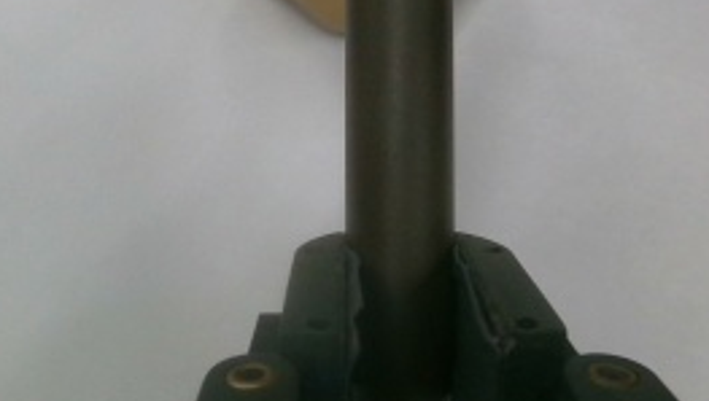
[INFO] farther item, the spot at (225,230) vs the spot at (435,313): spot at (225,230)
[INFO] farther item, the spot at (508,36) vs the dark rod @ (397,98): spot at (508,36)
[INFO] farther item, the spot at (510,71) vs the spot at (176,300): spot at (510,71)
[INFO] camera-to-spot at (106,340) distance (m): 0.160
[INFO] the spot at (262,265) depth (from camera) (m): 0.173
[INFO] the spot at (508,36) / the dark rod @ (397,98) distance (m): 0.153
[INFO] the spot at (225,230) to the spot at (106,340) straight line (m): 0.046
